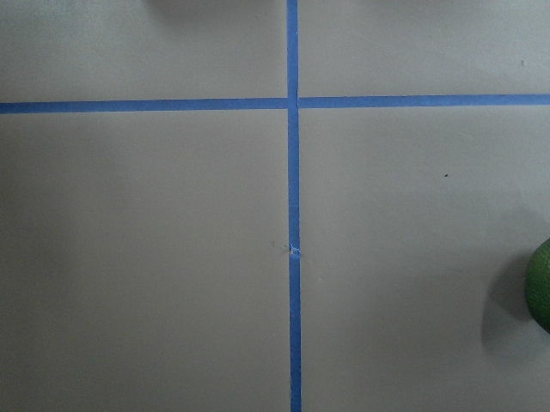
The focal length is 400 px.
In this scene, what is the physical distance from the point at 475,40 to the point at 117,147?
0.336 metres

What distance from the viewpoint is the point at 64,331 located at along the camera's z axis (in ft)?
1.200

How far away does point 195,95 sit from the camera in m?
0.361

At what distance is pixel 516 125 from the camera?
0.355 metres

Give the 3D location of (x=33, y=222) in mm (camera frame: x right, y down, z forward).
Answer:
(-222, 13, 366)

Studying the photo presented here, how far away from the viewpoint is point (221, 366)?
1.190 ft

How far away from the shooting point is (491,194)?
35.6cm

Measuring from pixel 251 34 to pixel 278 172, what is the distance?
12.7cm

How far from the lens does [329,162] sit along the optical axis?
36.0cm

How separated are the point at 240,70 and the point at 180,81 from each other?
2.18 inches

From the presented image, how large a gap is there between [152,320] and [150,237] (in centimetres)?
7.6

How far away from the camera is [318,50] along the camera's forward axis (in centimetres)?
35.9

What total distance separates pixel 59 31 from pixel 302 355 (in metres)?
0.370

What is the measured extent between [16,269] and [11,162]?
9.8 cm

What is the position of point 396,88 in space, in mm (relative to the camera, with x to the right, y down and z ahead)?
(108, -107, 357)

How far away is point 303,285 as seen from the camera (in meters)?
0.361

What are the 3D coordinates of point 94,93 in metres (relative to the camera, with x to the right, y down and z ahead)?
(-0.165, -0.105, 0.364)

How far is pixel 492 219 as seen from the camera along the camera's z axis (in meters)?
0.356
